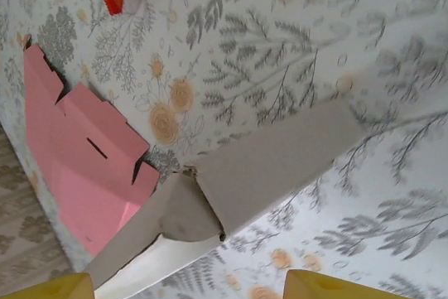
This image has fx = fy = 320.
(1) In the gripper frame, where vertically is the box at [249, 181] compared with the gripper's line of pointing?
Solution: up: 16mm
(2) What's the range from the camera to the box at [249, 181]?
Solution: 118mm
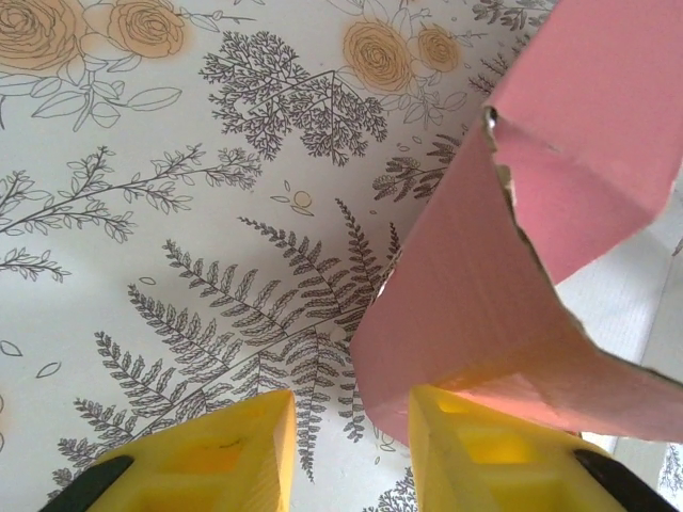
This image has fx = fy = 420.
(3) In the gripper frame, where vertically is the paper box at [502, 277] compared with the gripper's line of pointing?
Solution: up: 42mm
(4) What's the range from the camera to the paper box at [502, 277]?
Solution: 62mm
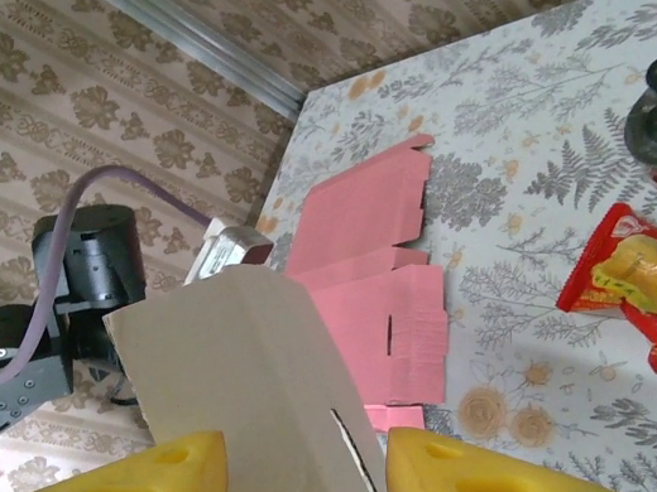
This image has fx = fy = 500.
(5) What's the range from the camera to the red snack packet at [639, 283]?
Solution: 297mm
